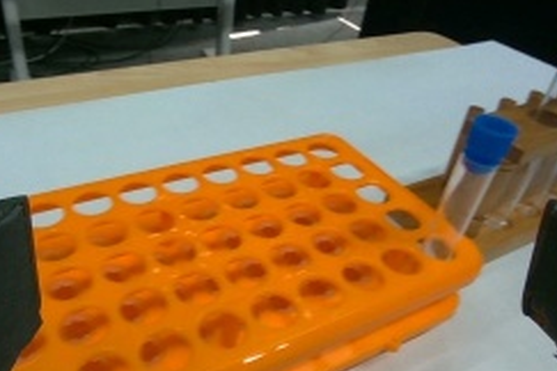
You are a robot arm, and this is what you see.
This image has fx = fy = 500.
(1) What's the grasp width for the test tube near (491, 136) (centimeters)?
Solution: around 1.4 cm
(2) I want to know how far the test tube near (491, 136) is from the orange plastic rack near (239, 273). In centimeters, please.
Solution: around 11.1 cm
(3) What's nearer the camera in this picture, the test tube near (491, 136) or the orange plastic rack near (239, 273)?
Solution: the test tube
